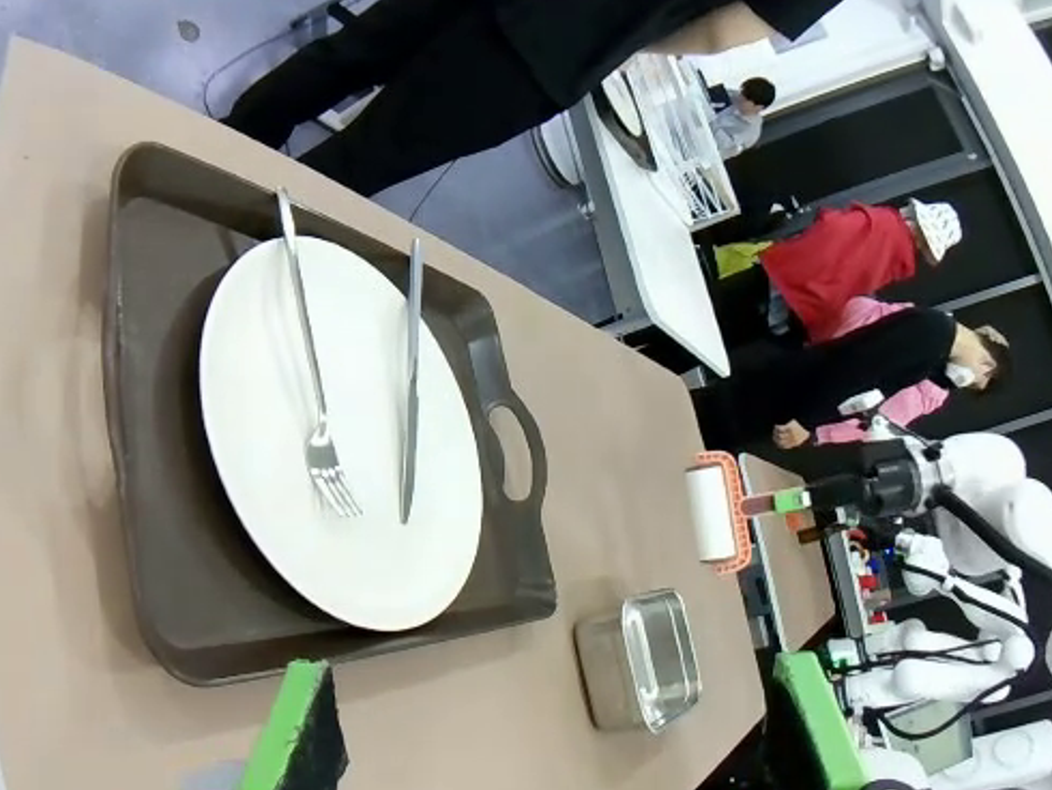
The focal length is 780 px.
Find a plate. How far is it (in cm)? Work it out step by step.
Position in the image: (342, 439)
Opposite edges: (249, 251), (432, 618)
Apparent span = √((432 - 249)² + (618 - 251)²) = 410 px
True span ≈ 25.1 cm
Depth = focal length × true span / apparent span = 780 × 25.1 / 410 = 47.8 cm
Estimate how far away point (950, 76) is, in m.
3.847
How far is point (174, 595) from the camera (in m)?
0.345
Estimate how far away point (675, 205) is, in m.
1.836
